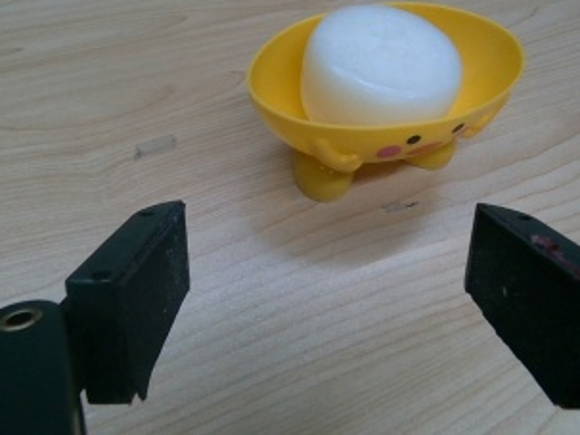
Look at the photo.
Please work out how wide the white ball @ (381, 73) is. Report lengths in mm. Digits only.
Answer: 64
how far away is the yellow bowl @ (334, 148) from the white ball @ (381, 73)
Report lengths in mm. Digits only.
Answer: 33
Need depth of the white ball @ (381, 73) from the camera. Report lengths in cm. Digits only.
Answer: 15.8
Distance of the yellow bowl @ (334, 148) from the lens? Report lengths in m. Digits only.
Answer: 0.162
